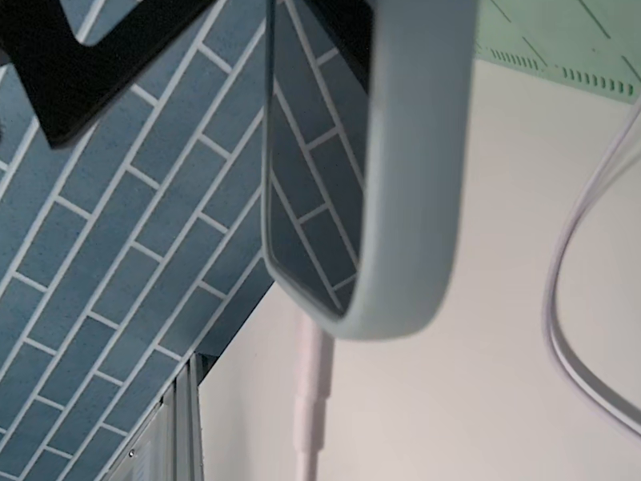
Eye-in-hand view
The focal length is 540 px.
**is pixel (637,78) closer than 10 centimetres to the camera**
No.

**Which is the closer of the two, pixel (233,92) or pixel (540,478)?**
pixel (540,478)

**I'd like the distance from the camera to pixel (622,276). (Unit: centimeters)**
24.2

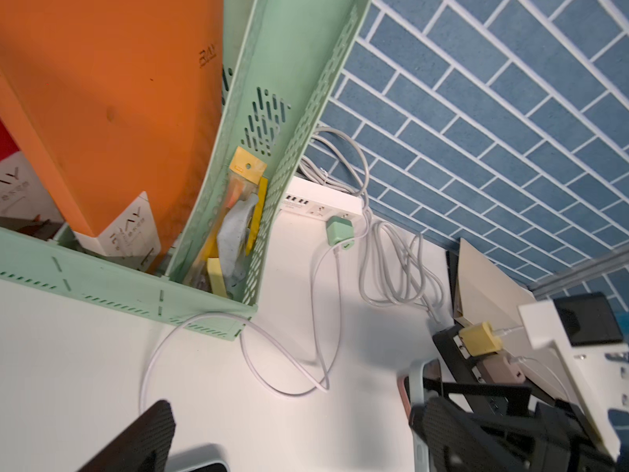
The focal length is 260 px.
**is pixel (230,46) closer than 70 centimetres to the camera**
Yes.

**I'd like the distance from the camera to pixel (376,321). (Unit: centimeters)**
41.7

